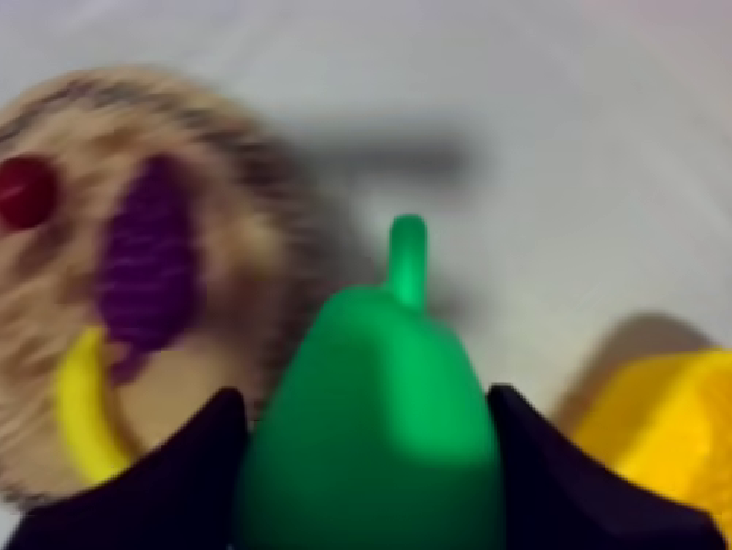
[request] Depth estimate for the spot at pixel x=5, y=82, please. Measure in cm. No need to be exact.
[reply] about 33 cm
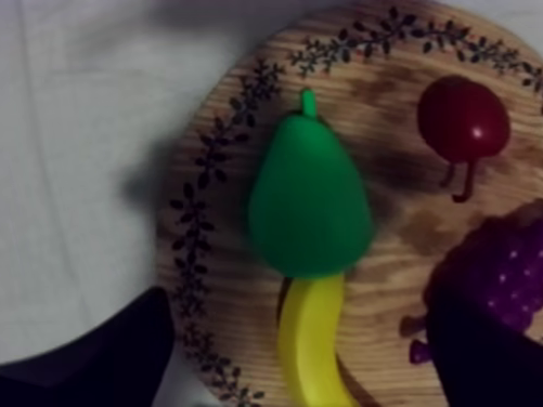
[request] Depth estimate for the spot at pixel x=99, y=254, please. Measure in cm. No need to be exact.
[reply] about 23 cm
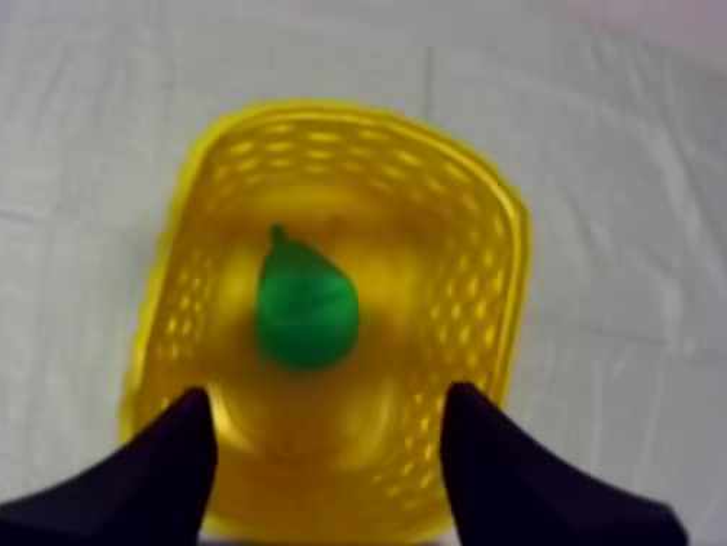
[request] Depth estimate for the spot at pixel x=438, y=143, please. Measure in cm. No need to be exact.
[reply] about 28 cm
